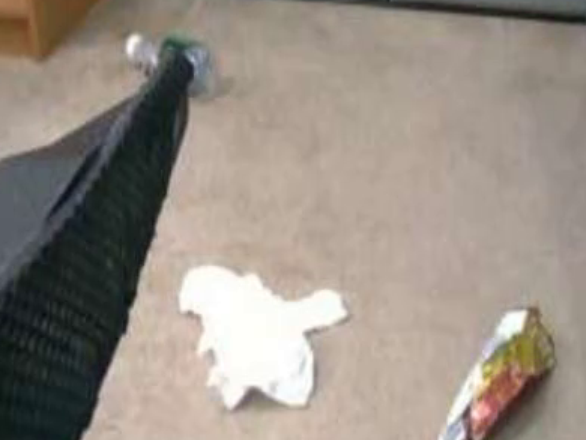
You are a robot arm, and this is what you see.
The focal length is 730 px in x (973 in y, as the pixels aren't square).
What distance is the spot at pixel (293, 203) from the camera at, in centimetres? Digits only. 90.6
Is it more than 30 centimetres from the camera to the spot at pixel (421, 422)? yes
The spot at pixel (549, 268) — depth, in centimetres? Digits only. 78.3
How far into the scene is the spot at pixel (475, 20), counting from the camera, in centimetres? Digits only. 133.0
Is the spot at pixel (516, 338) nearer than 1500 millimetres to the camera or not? yes
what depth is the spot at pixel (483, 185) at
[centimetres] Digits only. 91.5
